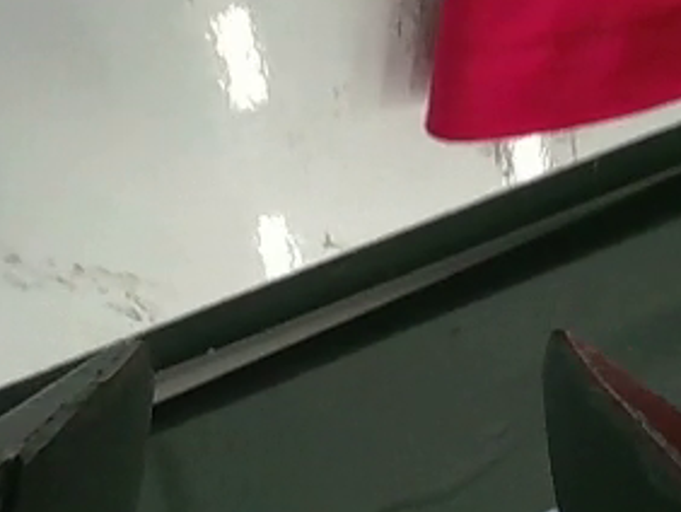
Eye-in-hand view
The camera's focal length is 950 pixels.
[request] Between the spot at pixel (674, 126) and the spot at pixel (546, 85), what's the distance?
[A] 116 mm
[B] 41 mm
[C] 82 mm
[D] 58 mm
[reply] [C] 82 mm
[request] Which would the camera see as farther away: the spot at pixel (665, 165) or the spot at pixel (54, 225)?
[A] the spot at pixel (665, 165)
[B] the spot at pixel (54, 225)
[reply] [A] the spot at pixel (665, 165)
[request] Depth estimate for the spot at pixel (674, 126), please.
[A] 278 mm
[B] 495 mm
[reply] [A] 278 mm
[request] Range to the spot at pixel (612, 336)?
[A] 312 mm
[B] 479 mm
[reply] [A] 312 mm
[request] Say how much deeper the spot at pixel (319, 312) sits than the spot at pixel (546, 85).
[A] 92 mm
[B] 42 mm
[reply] [B] 42 mm
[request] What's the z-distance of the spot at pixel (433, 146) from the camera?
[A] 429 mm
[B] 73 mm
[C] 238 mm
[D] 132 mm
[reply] [C] 238 mm
